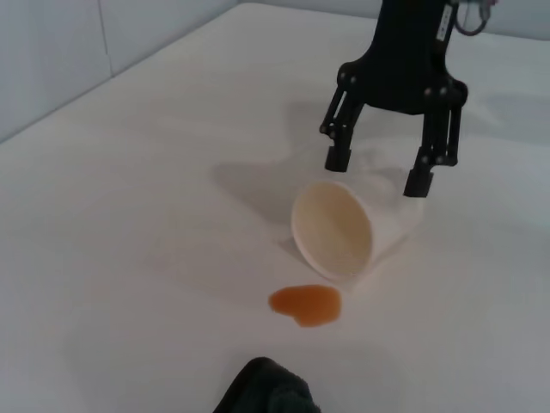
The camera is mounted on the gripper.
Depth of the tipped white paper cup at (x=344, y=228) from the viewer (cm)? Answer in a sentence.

The depth of the tipped white paper cup at (x=344, y=228) is 37.2 centimeters.

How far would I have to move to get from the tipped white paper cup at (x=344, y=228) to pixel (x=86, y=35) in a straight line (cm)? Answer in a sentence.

As the crow flies, the tipped white paper cup at (x=344, y=228) to pixel (x=86, y=35) is 38.4 centimeters.

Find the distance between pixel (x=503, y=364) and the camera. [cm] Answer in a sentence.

The distance from the camera to pixel (x=503, y=364) is 31.6 centimeters.

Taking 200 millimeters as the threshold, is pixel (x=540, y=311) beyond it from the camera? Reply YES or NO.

YES.

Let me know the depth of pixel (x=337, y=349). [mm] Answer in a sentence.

Measured from the camera, pixel (x=337, y=349) is 321 millimeters away.

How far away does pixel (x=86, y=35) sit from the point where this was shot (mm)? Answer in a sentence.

Measured from the camera, pixel (x=86, y=35) is 577 millimeters away.

